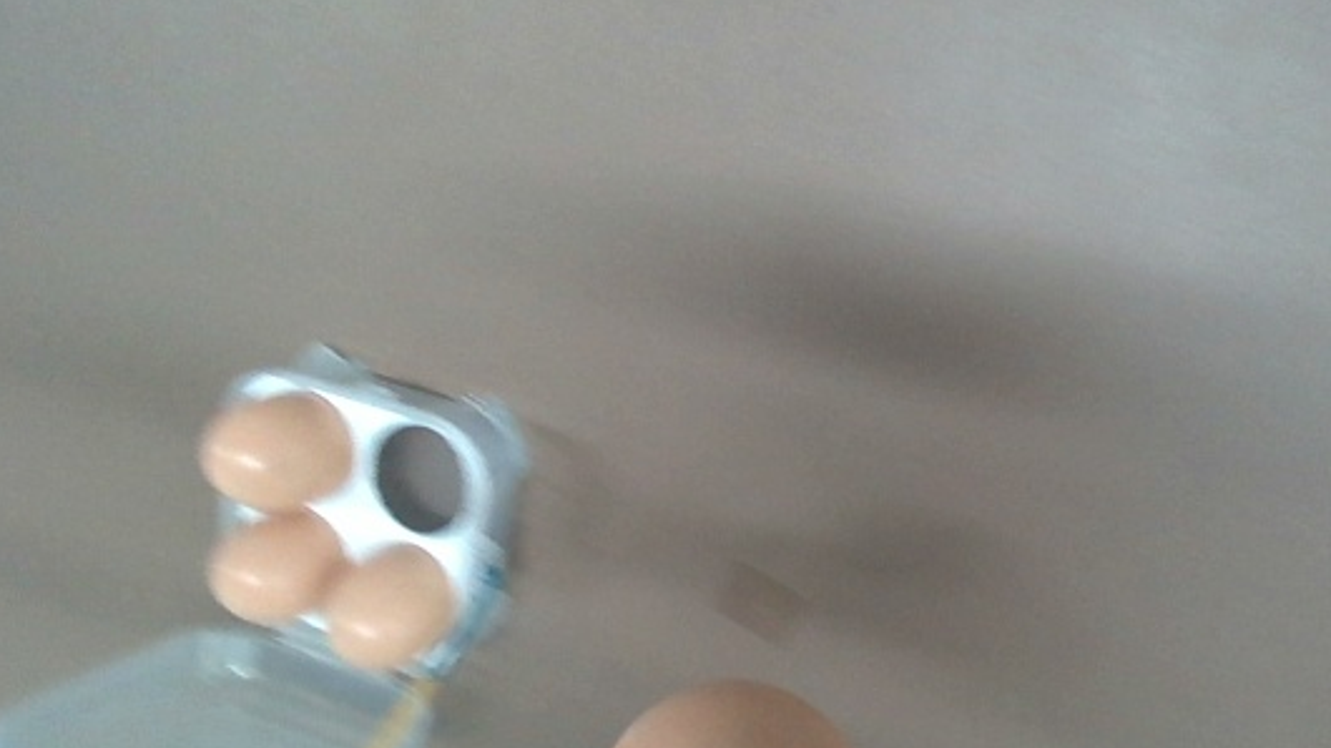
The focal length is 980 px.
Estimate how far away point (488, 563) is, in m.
0.356
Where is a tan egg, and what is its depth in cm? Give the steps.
Pixel: (277, 453)
Edge pixels: (265, 400), (288, 511)
Size in pixels = √((288 - 265)² + (511 - 400)²) = 113 px
Physical size ≈ 3.8 cm
Depth = focal length · physical size / size in pixels = 980 · 3.8 / 113 = 33.0 cm
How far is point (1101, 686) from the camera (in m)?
0.334
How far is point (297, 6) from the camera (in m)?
0.334
